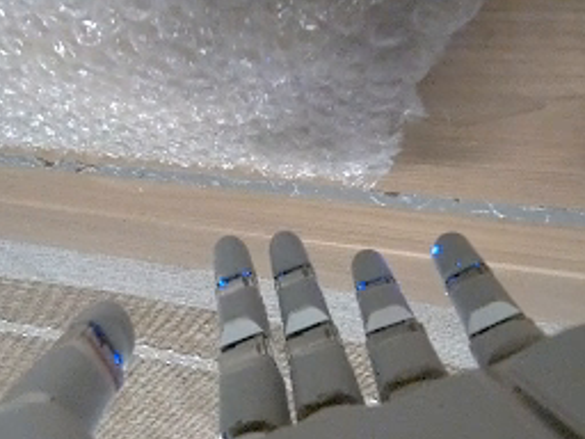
Q: Which is at less depth: pixel [323, 131] or pixel [39, 202]? Tell me briefly.
A: Pixel [323, 131], I think.
Q: Which is at less depth: pixel [161, 305] or pixel [138, 136]? Tell me briefly.
A: Pixel [138, 136], I think.
Q: Which is at less depth: pixel [542, 302] or pixel [487, 97]? Tell me briefly.
A: Pixel [487, 97], I think.
Q: Tell me the distance between the camera and pixel [247, 197]. No need to be exact. Tell me briefly.
A: Close to 294mm.
